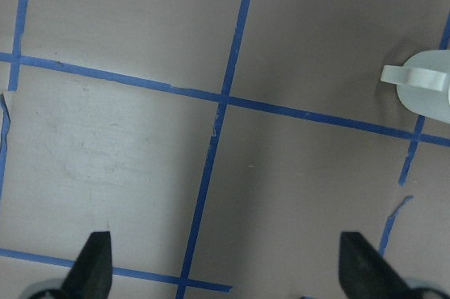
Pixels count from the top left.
Find the gripper displacement, left-right and up-down in the camera view, that aligns it with the handle. (in mm) Digits only. Positive means right and down.
+207, -63
Give the along-axis distance from the fingertip plane to the handle. (in mm) Digits only.
214
